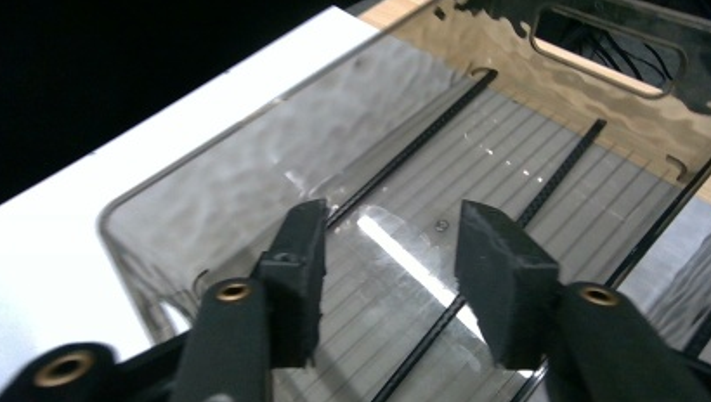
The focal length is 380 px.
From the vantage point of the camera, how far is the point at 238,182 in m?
0.195

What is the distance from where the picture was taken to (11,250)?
251 millimetres

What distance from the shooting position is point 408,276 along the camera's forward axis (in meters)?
0.200

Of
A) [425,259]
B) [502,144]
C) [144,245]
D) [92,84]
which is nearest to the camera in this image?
[144,245]

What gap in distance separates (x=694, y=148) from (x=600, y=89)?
5.7 centimetres

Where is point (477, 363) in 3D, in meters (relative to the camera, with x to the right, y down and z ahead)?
(0.056, 0.074, 0.172)

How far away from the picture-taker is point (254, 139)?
0.185m

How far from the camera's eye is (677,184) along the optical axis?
204mm

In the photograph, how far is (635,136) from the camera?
21.9 centimetres

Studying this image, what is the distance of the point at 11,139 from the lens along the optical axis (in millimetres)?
393

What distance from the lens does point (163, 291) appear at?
0.163m

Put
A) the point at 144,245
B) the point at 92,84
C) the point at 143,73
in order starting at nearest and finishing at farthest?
the point at 144,245
the point at 92,84
the point at 143,73

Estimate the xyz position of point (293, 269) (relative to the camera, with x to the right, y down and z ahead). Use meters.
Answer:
(-0.011, 0.013, 0.070)

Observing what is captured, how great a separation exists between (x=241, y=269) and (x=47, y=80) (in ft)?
1.138

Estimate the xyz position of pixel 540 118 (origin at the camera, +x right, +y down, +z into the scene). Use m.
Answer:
(0.121, -0.054, 0.247)

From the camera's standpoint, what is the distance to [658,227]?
0.627ft

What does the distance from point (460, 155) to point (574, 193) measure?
6.8cm

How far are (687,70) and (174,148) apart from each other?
0.317 meters

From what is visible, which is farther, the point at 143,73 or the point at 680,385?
the point at 143,73

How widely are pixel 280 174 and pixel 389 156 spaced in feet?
0.245

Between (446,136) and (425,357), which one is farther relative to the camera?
(446,136)

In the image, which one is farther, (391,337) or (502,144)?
(502,144)

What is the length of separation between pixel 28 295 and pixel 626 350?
0.300 m
